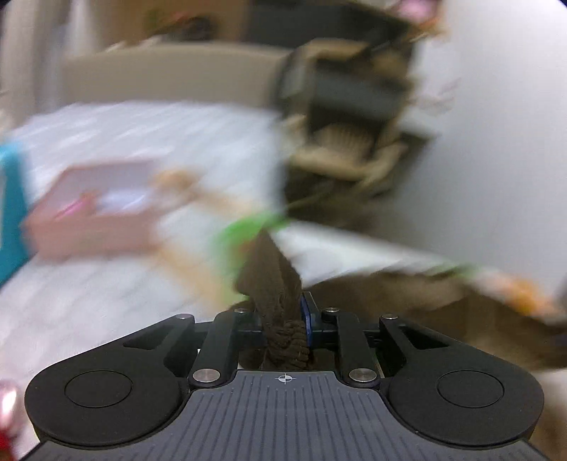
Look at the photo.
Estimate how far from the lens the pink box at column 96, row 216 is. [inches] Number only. 10.3
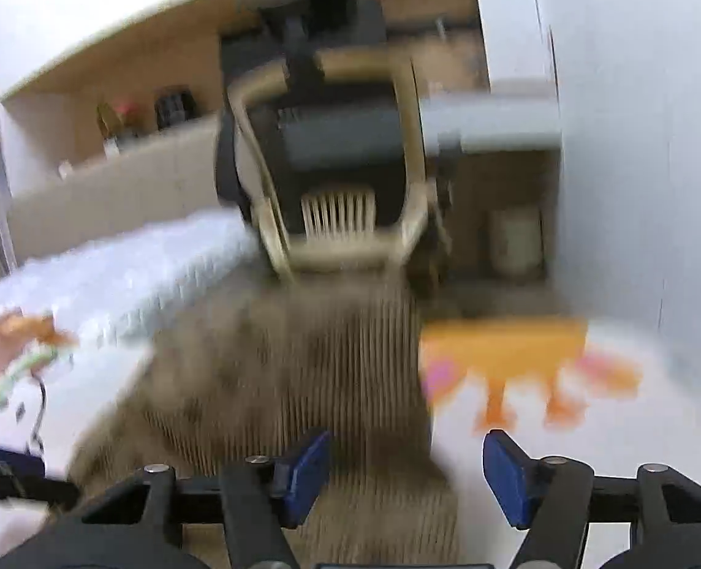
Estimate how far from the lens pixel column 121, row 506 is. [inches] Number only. 2.9
